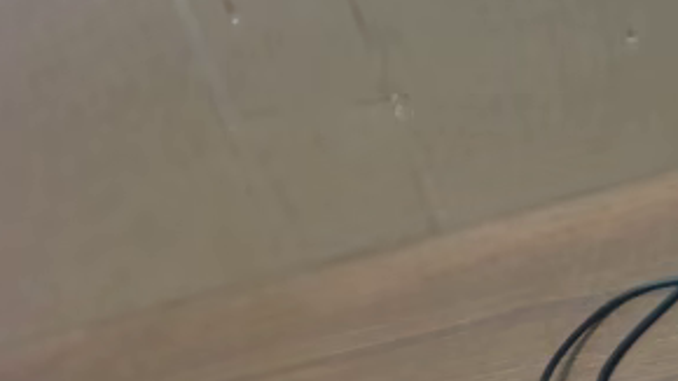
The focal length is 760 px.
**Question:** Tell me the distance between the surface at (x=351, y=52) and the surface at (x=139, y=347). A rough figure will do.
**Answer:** approximately 0.32 metres

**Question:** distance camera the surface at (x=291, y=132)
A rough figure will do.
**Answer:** approximately 0.66 metres

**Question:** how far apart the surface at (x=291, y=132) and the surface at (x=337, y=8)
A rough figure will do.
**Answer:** approximately 0.11 metres

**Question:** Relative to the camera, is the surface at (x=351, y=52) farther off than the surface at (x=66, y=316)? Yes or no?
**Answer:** no

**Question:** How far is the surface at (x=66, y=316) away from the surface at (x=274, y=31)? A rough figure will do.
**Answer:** approximately 0.38 metres

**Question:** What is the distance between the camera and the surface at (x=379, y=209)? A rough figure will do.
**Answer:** approximately 0.67 metres

